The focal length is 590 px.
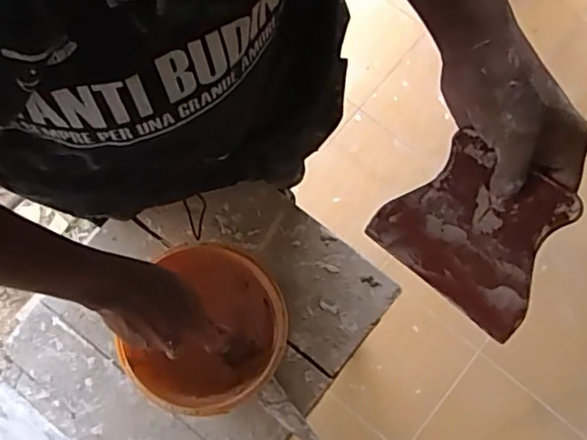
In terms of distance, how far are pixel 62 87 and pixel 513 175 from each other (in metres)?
0.266

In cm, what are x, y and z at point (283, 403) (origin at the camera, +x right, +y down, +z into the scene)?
(-1.2, 21.7, 69.4)

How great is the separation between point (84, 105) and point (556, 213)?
293mm

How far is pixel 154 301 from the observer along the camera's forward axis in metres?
0.515

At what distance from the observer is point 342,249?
75.1cm

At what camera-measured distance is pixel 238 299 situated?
2.357 feet

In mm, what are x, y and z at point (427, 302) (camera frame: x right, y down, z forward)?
(418, 259, 1836)

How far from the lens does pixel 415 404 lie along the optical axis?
5.800ft

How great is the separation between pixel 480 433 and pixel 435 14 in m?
1.627

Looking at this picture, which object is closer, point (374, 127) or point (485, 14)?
point (485, 14)

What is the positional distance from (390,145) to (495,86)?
1.626 metres

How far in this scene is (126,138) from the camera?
1.190ft

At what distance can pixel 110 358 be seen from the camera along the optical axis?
28.34 inches

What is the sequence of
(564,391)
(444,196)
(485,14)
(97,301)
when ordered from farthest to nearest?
(564,391)
(97,301)
(444,196)
(485,14)

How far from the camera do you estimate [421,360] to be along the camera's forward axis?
180.0 cm

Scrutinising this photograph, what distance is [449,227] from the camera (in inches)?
16.02

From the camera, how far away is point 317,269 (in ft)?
2.448

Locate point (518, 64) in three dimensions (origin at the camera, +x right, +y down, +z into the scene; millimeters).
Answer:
(130, -90, 339)

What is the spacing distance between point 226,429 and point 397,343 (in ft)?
3.916

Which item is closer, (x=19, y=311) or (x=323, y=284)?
(x=323, y=284)

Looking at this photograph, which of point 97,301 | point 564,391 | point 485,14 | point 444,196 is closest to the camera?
point 485,14

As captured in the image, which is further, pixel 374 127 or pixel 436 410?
pixel 374 127

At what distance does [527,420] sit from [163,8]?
177.8 cm
